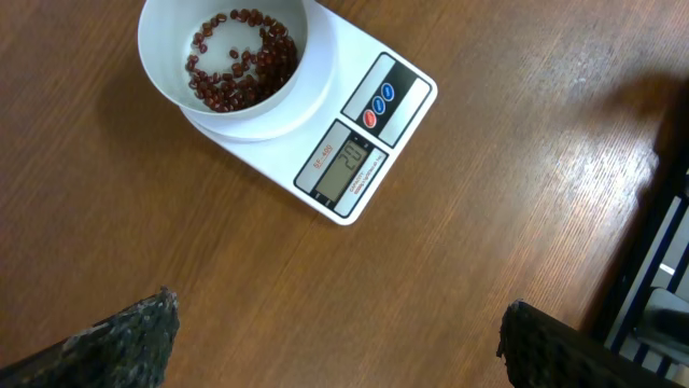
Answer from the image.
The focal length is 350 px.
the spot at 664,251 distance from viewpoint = 29.4 cm
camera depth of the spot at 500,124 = 32.2 cm
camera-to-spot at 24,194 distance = 31.4 cm
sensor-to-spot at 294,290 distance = 30.5 cm
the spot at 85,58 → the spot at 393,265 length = 34.7 cm
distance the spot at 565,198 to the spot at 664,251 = 8.7 cm
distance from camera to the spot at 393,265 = 30.8 cm
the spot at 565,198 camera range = 31.5 cm
